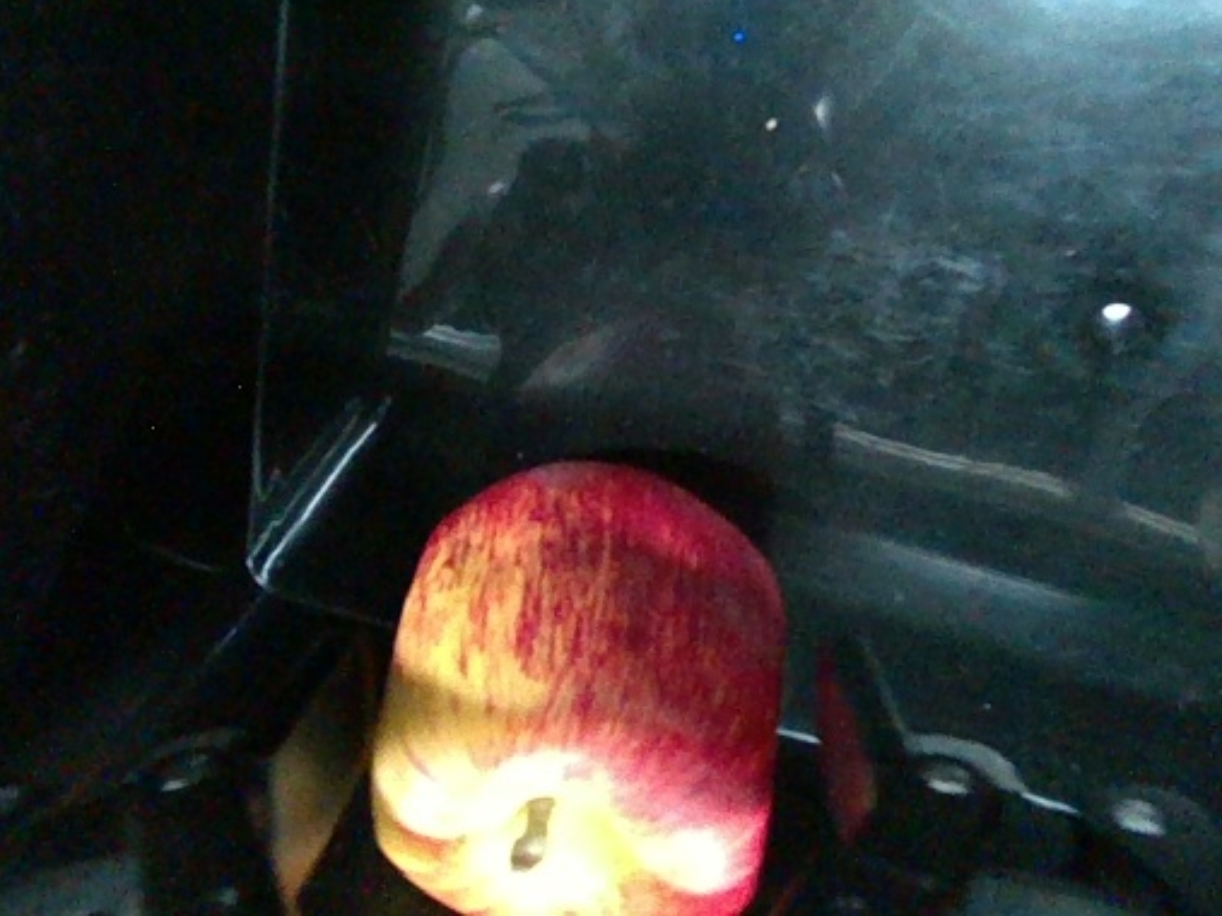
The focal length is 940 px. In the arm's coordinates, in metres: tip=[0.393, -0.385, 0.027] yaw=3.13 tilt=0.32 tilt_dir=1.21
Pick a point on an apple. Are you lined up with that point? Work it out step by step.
Apple: at (577, 734)
Where the gripper would land: (592, 701)
Offset right in the picture ≈ 0.004 m
Offset up in the picture ≈ 0.022 m, ignoring height (the point only appears below the landing spot because of the viewpoint)
Picture right, in the arm's axes = (cos(yaw), sin(yaw)) = (cos(3.13), sin(3.13)) = (-1.000, 0.012)
Picture up, in the arm's axes = (-sin(yaw), cos(yaw)) = (-0.012, -1.000)
Move = offset right × picture right + offset up × picture up = 0.004 × (-1.000, 0.012) + 0.022 × (-0.012, -1.000) = (-0.004, -0.022) m
Target = tip + move = (0.393, -0.385) + (-0.004, -0.022) = (0.389, -0.407) m
Distance to move = √((-0.004)² + (-0.022)²) = 0.022 m
Lined up (within 0.02 m)? 0.022 ≥ 0.02, so no
